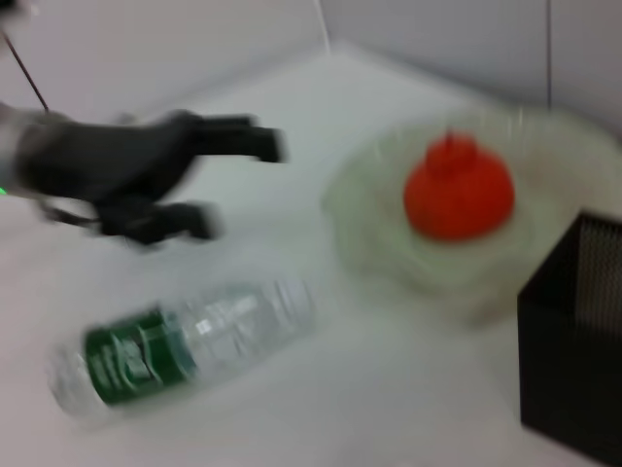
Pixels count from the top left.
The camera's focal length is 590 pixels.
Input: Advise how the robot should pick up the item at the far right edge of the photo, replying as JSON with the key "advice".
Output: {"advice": "Grip one upright wall gently from above, and keep it level in case there is something inside."}
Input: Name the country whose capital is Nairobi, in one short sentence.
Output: Nairobi is the capital of Kenya.
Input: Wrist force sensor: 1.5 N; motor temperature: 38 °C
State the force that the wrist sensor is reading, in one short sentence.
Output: The wrist force sensor reads 1.5 N.
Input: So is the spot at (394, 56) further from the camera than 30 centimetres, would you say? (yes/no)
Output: Yes.
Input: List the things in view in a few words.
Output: Bottle, red round object, pale dish, black container, gripper
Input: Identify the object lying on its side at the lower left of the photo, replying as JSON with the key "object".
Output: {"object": "clear plastic bottle with a green label"}
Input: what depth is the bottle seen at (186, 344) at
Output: I'd estimate 37.8 centimetres.
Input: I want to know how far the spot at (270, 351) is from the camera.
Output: The spot at (270, 351) sits about 40.0 centimetres away.
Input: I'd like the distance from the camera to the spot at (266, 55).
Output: The depth is 80.2 centimetres.
